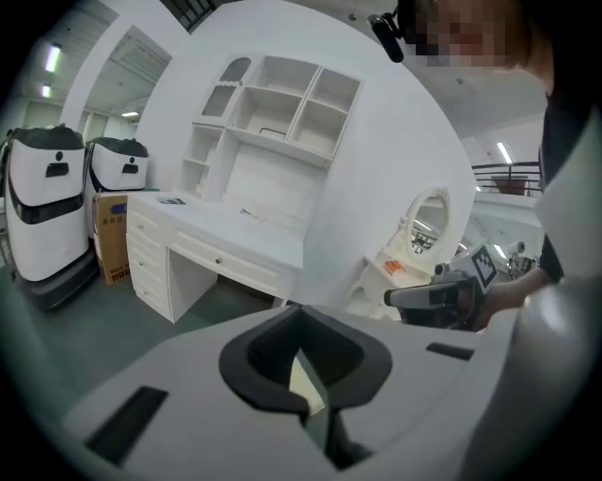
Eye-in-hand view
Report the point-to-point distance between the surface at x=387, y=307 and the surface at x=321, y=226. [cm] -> 72.2 cm.
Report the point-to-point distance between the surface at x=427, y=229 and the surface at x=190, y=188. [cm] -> 208.4 cm.
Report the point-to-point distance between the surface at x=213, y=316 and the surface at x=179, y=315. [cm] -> 25.4 cm.
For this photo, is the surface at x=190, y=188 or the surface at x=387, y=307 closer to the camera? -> The surface at x=387, y=307.
